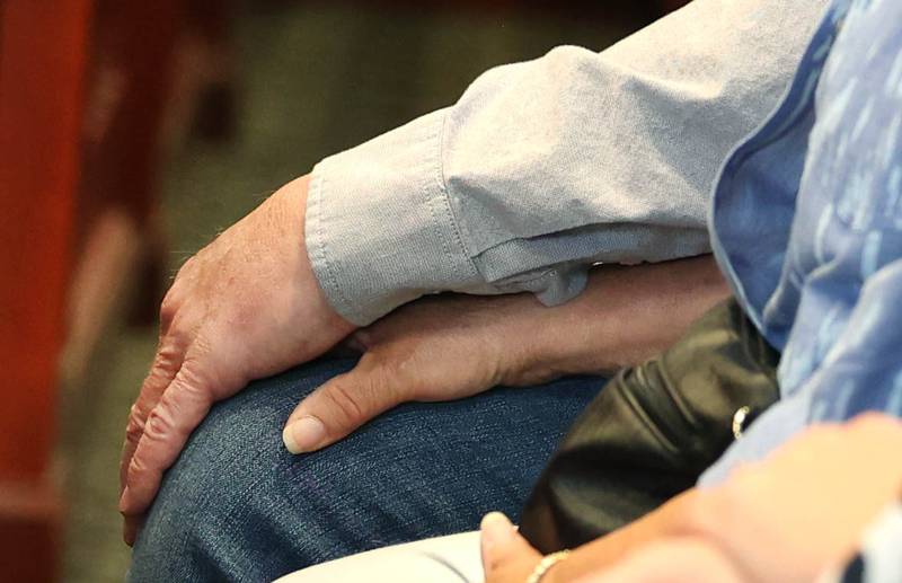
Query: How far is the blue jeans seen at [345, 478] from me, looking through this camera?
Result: 0.916 m
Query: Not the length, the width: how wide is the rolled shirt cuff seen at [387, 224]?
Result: 0.094 m
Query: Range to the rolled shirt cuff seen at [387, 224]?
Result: 0.914 m
